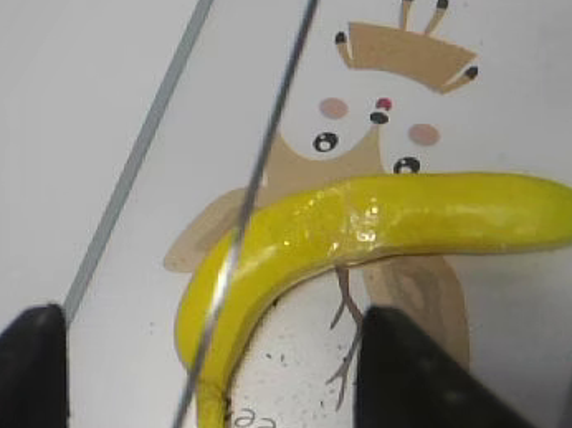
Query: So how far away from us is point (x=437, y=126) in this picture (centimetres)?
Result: About 36.5 centimetres
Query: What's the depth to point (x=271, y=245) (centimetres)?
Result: About 33.8 centimetres
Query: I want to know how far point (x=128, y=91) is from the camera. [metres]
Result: About 0.400 metres
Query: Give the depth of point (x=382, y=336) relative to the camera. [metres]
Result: About 0.110 metres
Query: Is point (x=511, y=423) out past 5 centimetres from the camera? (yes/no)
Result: Yes
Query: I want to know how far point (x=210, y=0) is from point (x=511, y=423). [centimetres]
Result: About 33.8 centimetres
